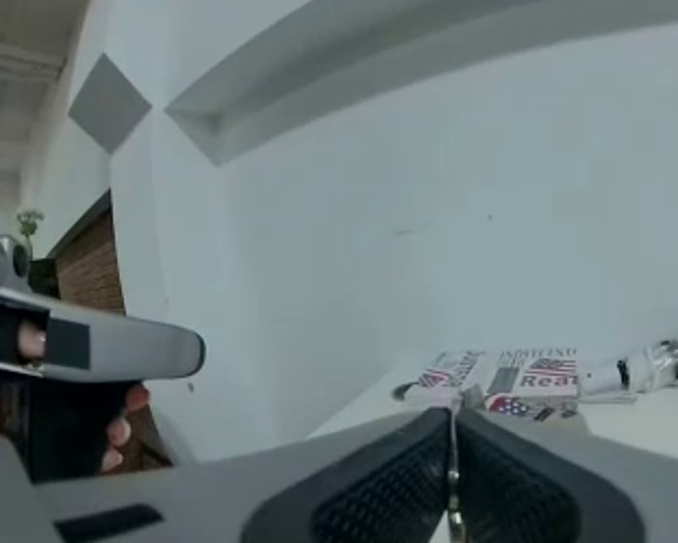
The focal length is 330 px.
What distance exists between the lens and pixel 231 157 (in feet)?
3.089

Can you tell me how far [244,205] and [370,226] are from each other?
41.7cm

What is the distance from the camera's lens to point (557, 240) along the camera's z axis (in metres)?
0.448

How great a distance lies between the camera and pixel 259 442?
38.58 inches

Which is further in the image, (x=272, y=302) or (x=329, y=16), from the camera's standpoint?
(x=272, y=302)

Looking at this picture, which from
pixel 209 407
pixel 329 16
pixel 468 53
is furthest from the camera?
pixel 209 407

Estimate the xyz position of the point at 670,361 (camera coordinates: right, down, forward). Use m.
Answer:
(0.429, 0.136, 0.285)

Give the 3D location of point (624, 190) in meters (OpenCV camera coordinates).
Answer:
(0.432, -0.127, 0.367)

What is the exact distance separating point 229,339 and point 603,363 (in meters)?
0.916

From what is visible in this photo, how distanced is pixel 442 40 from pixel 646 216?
497mm

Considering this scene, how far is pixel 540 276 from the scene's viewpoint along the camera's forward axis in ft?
1.558

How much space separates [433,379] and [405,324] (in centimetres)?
16.4

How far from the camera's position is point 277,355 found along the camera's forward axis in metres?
0.924

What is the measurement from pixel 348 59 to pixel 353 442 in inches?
30.24

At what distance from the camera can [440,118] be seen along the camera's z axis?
0.548m

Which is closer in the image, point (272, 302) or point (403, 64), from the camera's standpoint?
point (403, 64)

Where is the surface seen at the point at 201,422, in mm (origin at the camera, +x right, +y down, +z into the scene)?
(-384, 397, 871)

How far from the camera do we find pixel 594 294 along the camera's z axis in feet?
1.379

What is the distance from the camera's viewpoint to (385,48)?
0.599 m

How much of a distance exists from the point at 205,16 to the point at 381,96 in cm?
53.3

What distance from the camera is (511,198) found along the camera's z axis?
0.487 meters

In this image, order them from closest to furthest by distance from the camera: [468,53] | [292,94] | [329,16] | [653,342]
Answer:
[653,342] → [468,53] → [329,16] → [292,94]

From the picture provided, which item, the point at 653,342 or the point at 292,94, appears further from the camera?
the point at 292,94
